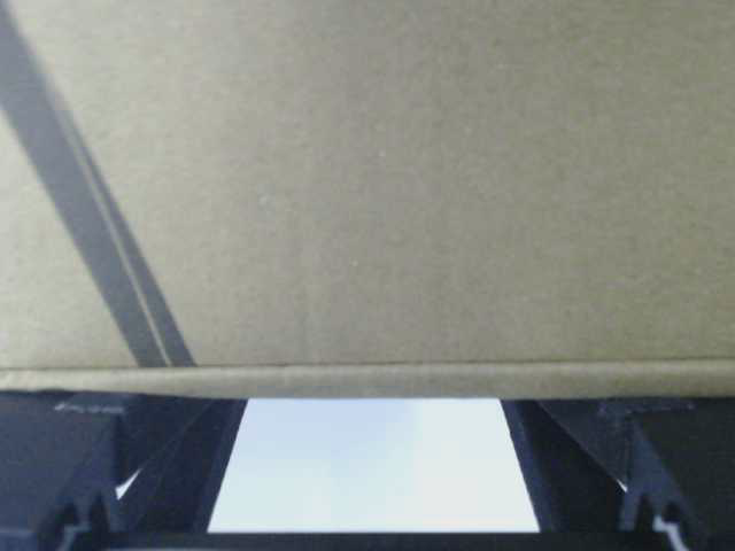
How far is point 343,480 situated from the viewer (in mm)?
326

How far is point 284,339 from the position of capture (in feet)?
0.316

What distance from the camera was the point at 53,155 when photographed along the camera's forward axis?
0.285 feet

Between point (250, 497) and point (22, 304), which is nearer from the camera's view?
point (22, 304)

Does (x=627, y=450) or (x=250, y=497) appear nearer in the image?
(x=627, y=450)

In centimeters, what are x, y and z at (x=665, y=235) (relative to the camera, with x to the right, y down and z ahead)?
(3.6, -0.6, 8.8)

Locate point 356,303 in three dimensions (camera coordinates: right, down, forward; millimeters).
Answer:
(-1, 2, 93)

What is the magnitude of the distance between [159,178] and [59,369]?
32mm

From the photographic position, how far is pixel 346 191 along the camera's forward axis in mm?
87

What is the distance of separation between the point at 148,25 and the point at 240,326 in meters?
0.038

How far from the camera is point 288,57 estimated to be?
0.080 metres

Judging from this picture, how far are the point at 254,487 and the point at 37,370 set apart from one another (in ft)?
0.773

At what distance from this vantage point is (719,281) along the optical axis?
0.297ft

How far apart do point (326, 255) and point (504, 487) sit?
26.7cm

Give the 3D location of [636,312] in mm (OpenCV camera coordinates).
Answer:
(34, 3, 93)

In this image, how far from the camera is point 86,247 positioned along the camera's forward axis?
0.092 m

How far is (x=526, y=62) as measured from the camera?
0.259 ft

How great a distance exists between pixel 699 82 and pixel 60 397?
86mm

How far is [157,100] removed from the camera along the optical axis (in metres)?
0.083

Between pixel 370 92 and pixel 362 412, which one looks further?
pixel 362 412
